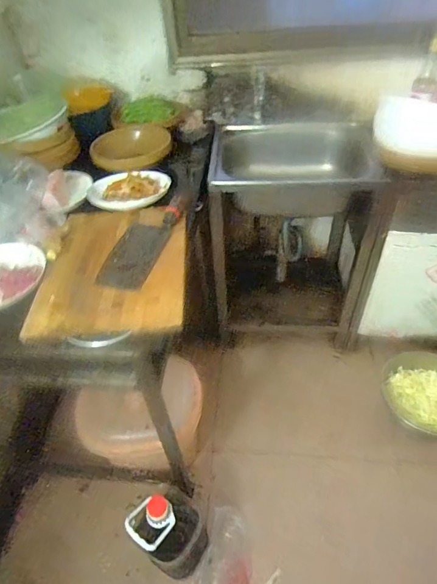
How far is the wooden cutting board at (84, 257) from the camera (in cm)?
77.0
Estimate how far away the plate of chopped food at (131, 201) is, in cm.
94.3
